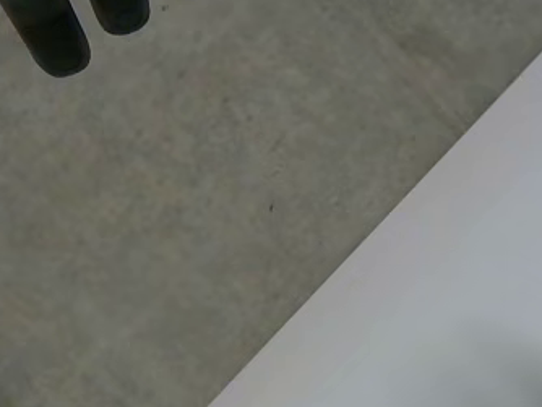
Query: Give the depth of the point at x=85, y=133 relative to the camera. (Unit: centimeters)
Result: About 65.3 centimeters.
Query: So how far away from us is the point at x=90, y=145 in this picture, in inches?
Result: About 25.8 inches.
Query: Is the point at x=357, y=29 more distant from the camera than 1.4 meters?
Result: No.
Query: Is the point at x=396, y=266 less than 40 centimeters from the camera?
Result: No.
